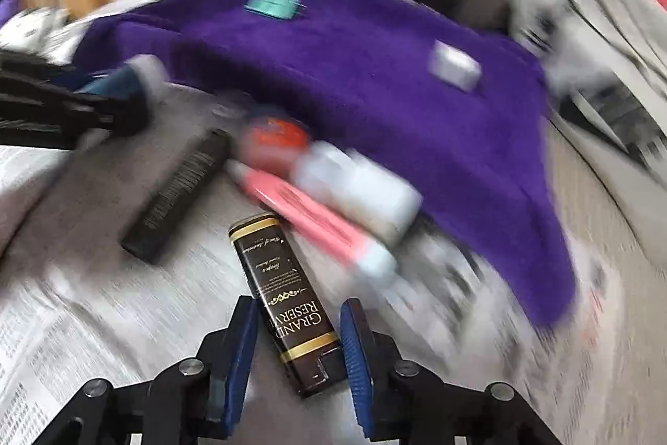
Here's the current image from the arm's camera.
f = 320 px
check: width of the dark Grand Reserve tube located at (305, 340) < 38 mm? yes
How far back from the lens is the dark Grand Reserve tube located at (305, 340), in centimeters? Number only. 11.2
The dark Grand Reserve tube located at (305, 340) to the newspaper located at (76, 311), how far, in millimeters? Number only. 102
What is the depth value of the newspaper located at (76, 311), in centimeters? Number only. 11.4
